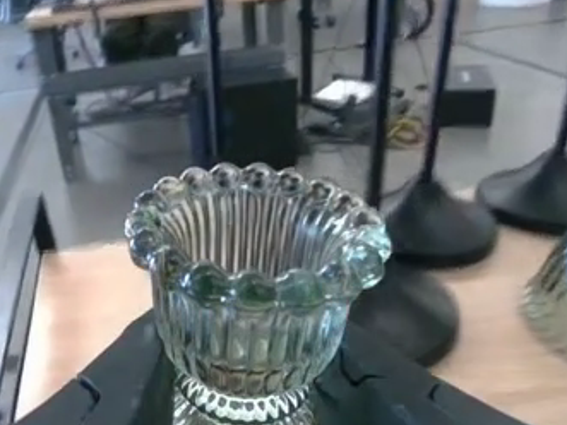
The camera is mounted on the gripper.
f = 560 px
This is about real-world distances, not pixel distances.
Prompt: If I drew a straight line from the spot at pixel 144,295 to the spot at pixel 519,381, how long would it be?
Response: 0.16 meters

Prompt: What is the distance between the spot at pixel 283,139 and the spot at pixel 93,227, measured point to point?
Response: 0.96 meters

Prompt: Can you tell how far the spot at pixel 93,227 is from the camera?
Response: 2.31 meters

